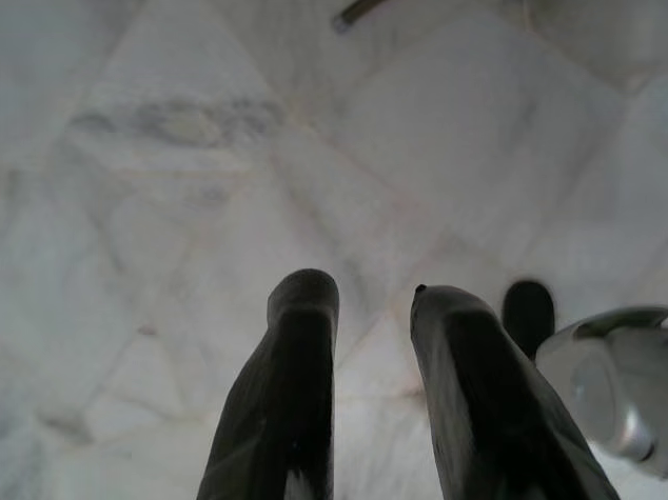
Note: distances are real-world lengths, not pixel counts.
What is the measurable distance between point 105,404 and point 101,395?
0.061 ft

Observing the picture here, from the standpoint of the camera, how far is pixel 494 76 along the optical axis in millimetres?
605

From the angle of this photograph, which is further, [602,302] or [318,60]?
[318,60]

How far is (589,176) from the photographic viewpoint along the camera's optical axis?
58.1cm

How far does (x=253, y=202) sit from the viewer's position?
2.239 feet

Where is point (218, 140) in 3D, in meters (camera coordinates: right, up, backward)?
(-0.185, 0.176, -0.692)

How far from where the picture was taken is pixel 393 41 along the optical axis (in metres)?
0.631

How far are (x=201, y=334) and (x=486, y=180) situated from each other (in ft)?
1.659

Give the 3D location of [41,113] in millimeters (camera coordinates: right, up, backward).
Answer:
(-572, 268, -840)

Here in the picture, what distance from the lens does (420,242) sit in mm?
630

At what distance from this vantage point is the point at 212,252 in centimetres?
69.9

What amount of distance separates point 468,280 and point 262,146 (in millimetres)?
373

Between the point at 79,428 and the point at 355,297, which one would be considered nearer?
the point at 355,297

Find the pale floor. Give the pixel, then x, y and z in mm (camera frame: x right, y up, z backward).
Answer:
(155, 210), at (-300, 67, -724)

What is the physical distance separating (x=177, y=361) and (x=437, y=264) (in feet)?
1.495

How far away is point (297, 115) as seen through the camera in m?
0.664

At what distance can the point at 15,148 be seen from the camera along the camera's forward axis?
84.7cm

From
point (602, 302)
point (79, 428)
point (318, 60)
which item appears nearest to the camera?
point (602, 302)
